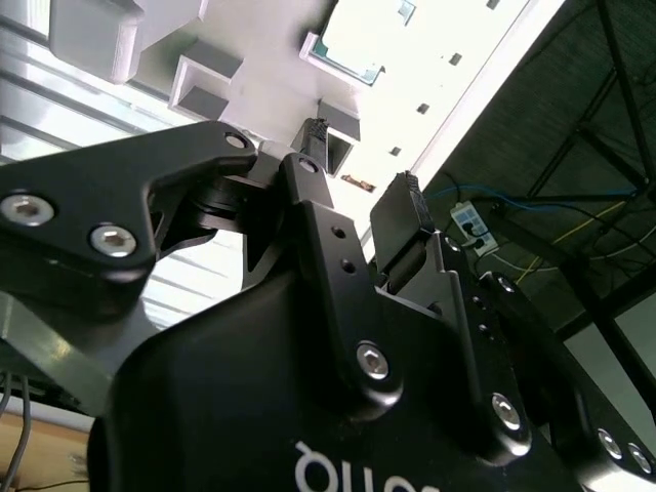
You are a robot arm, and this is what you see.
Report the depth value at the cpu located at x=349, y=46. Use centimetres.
26.2 centimetres.
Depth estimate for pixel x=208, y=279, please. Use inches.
16.9 inches.
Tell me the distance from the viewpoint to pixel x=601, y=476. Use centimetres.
8.6 centimetres.
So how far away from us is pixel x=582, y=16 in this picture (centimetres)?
96.3 centimetres.
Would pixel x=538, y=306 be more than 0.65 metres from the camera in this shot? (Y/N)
Y.
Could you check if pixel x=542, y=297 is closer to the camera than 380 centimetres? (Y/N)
Y.
